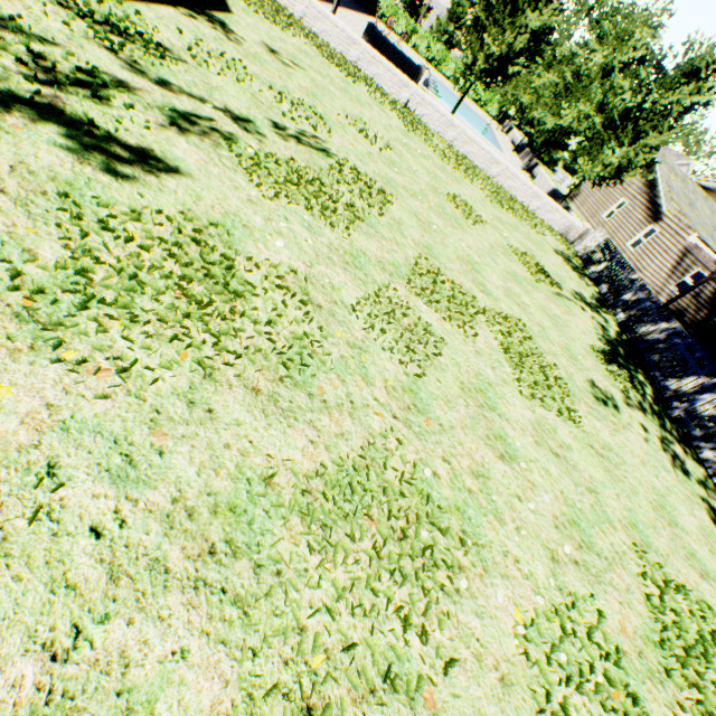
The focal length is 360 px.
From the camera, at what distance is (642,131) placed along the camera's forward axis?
15.6 metres

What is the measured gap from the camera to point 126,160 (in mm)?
3982

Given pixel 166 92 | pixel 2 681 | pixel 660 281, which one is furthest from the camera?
pixel 660 281

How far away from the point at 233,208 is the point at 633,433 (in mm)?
8387

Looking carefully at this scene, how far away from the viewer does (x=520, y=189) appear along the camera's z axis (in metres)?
16.3

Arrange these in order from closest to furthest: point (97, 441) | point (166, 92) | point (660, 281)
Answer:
1. point (97, 441)
2. point (166, 92)
3. point (660, 281)

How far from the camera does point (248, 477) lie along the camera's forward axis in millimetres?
2654

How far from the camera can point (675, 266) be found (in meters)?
20.0

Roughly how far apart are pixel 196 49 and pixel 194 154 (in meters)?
3.98

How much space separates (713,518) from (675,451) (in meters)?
1.49

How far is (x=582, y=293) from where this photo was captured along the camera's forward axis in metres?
12.3

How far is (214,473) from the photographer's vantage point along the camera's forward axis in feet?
8.33

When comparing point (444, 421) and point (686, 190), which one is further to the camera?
point (686, 190)

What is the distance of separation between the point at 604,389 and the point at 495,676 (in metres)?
6.93

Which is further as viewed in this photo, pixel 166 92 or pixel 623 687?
pixel 166 92

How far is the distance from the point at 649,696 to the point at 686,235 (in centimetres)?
2355

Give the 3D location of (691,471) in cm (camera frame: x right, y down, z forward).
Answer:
(723, 246, 775)

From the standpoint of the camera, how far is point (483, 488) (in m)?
3.94

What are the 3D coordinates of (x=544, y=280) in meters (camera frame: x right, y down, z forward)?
(5.37, -2.24, 10.33)

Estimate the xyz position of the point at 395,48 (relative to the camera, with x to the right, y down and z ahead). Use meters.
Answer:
(1.90, -15.65, 18.11)

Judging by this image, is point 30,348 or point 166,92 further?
point 166,92

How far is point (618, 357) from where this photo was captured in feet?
32.7

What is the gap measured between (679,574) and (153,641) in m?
6.61
